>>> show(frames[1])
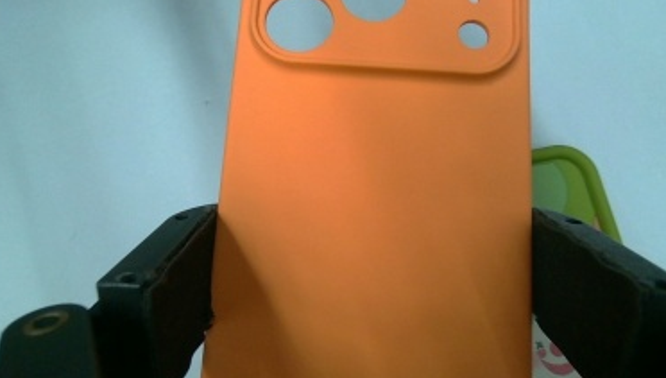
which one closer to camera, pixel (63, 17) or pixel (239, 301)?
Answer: pixel (239, 301)
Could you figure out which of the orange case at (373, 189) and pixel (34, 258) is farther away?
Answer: pixel (34, 258)
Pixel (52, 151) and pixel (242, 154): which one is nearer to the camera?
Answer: pixel (242, 154)
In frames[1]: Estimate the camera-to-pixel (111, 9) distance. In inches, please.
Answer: 7.5 inches
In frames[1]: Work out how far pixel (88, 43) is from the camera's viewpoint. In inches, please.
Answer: 7.4 inches
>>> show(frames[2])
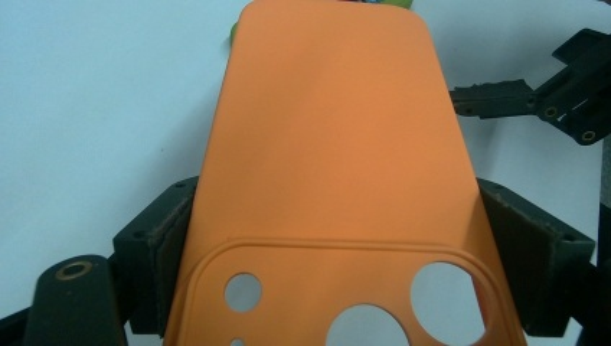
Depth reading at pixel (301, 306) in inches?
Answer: 2.5 inches
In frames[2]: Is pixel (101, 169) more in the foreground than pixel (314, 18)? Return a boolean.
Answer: false
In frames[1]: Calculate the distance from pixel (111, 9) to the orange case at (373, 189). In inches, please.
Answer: 7.2 inches
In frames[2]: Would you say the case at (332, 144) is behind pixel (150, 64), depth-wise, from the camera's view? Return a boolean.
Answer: false
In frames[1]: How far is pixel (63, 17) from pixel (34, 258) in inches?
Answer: 4.6 inches
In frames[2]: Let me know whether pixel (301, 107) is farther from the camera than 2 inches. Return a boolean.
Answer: true
